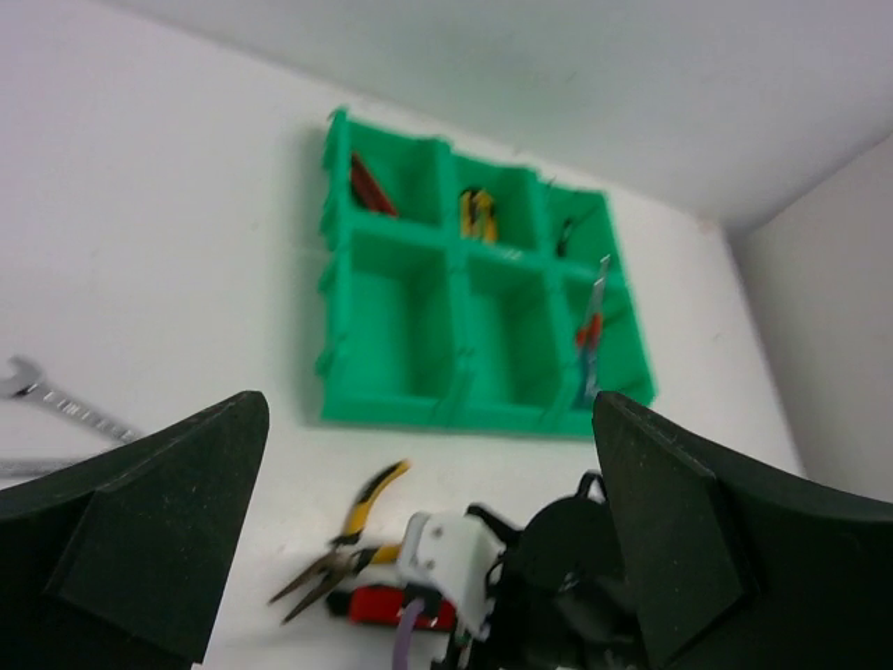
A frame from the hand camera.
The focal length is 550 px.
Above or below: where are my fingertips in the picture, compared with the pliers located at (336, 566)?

In the picture, the fingertips are above the pliers located at (336, 566).

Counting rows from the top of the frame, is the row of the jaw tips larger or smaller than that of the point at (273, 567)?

The row number is smaller for the jaw tips.

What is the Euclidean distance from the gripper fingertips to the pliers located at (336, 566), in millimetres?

341 mm away.

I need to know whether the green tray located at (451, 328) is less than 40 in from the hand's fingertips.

yes

